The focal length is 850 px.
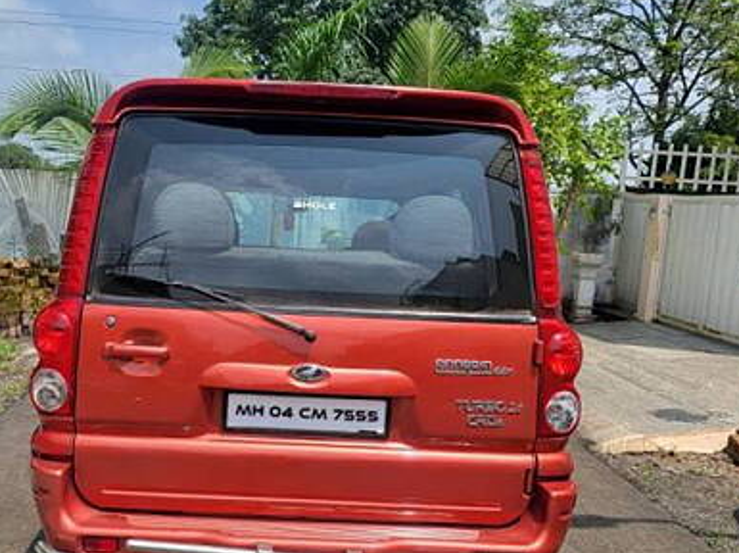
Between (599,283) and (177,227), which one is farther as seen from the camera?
(599,283)

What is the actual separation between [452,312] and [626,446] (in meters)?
4.18

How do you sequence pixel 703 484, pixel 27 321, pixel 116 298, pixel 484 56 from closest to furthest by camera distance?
pixel 116 298, pixel 703 484, pixel 27 321, pixel 484 56

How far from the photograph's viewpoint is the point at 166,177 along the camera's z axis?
9.23 feet

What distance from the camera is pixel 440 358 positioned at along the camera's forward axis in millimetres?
2724

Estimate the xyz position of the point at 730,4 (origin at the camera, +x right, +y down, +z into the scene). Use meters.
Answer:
(8.26, -6.24, 21.18)

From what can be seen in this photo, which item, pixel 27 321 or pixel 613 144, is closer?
pixel 27 321

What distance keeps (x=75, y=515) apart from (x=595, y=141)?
11146 mm

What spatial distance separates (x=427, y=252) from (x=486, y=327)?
328mm

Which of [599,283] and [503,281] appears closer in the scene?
[503,281]

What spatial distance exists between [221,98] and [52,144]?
9.23 metres

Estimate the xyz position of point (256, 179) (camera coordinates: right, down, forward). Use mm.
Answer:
(-389, -331, 2910)

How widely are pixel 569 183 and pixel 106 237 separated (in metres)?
10.7

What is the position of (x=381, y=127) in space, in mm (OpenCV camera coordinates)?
(33, -494, 2893)

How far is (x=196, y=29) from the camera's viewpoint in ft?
84.0

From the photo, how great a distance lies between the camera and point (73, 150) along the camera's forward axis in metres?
11.1

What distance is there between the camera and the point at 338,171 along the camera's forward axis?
292 cm

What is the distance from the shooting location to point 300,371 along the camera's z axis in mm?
2662

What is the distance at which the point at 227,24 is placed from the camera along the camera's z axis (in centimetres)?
2456

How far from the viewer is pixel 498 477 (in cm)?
277

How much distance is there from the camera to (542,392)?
2.79 meters

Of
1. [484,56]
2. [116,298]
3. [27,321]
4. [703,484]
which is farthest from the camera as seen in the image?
[484,56]

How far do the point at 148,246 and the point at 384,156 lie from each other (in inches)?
33.5
